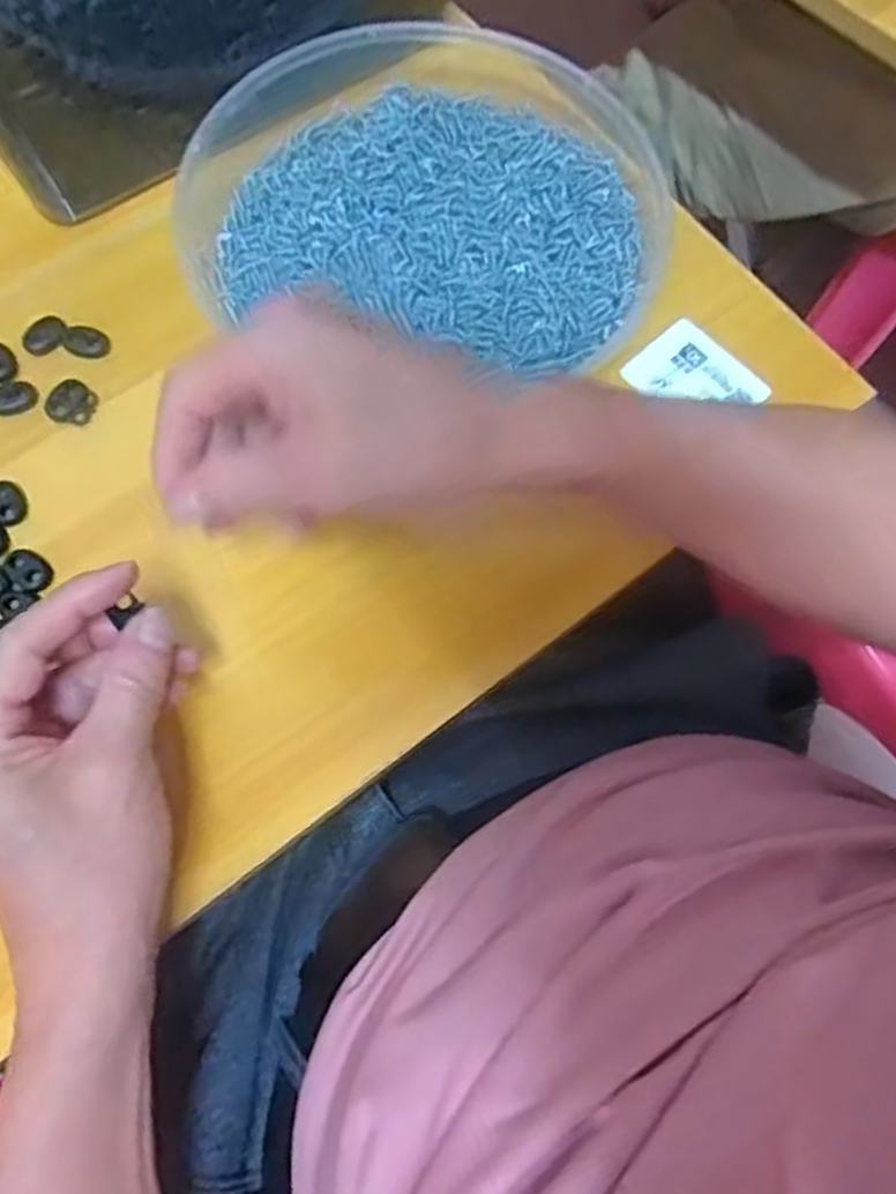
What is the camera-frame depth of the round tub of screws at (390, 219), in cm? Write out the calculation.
Edge pixels: (183, 154), (672, 229)
Actual span across the line of sight ≈ 24.9 cm
Span in the image = √((672 - 183)² + (229 - 154)²) = 495 px
Focal length ≈ 890 px
Depth = focal length × actual span / span in the image = 890 × 24.9 / 495 = 44.8 cm
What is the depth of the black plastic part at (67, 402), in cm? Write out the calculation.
Edge pixels: (43, 403), (98, 403)
Actual span across the line of sight ≈ 2.6 cm
Span in the image = 98 - 43 = 55 px
Depth = focal length × actual span / span in the image = 890 × 2.6 / 55 = 42.1 cm
